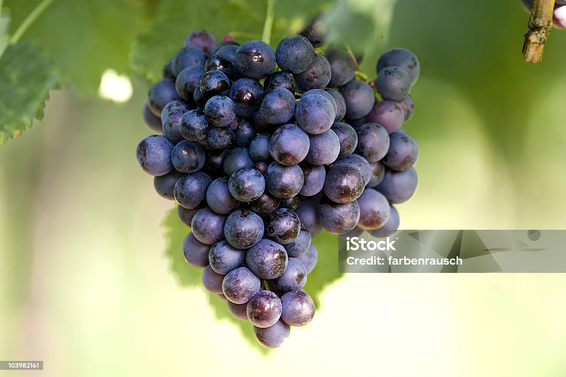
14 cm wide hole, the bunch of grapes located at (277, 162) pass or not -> yes
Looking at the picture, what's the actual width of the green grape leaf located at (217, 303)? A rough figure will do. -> 8 cm
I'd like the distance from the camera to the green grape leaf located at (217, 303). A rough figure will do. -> 33 cm
